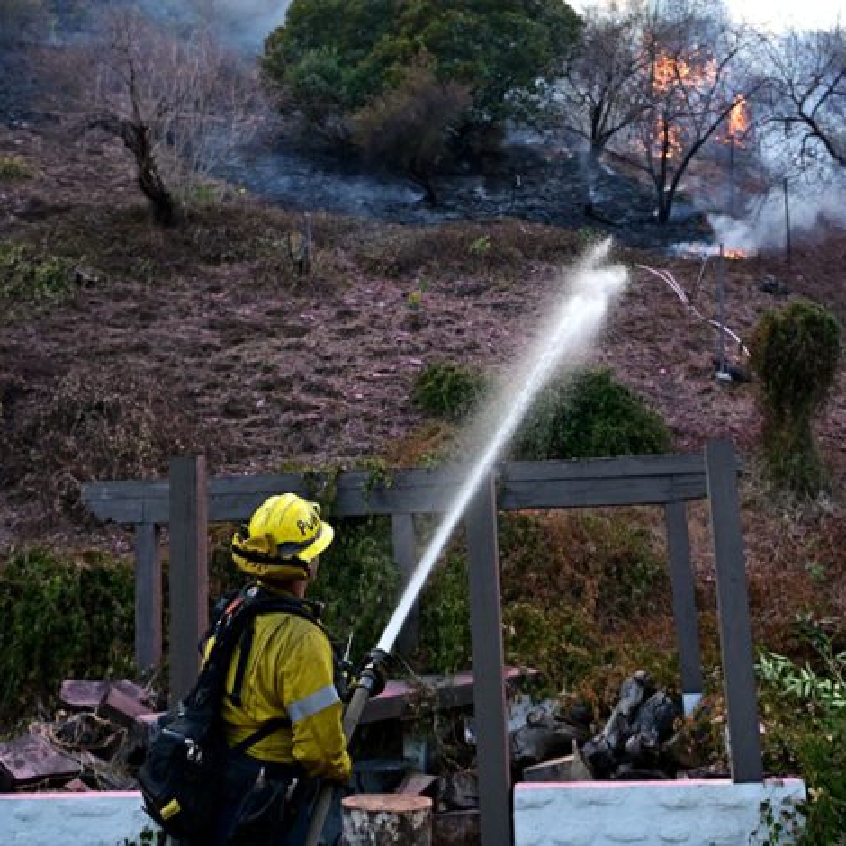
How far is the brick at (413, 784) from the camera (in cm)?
559.0
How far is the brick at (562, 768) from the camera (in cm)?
564.5
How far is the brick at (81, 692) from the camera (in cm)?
645.3
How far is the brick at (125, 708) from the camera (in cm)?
602.1
